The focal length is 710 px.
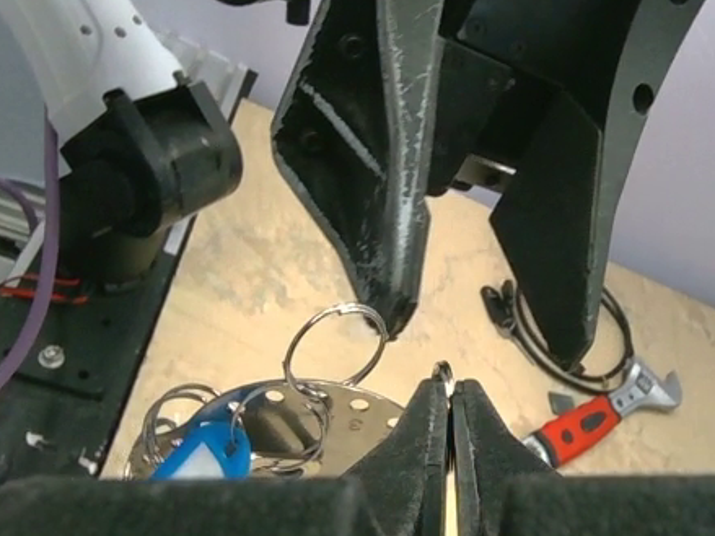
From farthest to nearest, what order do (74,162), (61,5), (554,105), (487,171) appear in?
(74,162) → (61,5) → (487,171) → (554,105)

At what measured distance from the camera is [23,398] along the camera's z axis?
42.9cm

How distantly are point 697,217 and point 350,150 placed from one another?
72.8 cm

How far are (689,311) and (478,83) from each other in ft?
2.39

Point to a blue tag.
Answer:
[197,450]

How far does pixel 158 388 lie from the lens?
473 millimetres

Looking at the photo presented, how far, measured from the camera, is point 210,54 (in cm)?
71.5

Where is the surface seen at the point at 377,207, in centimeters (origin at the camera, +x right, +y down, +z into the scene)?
(0.5, -1.4, 16.6)

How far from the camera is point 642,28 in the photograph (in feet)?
0.61

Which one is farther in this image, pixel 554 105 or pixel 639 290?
pixel 639 290

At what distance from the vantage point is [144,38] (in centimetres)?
40.8

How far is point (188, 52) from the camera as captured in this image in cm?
70.1

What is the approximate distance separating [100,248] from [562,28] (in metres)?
0.34

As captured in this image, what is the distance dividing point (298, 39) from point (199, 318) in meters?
0.32

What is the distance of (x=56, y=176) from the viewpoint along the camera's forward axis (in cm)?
42.3

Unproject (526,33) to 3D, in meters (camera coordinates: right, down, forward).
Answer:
(0.050, -0.069, 0.200)

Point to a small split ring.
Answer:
(336, 339)

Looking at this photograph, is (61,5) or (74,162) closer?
(61,5)

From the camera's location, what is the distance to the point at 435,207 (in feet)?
2.38
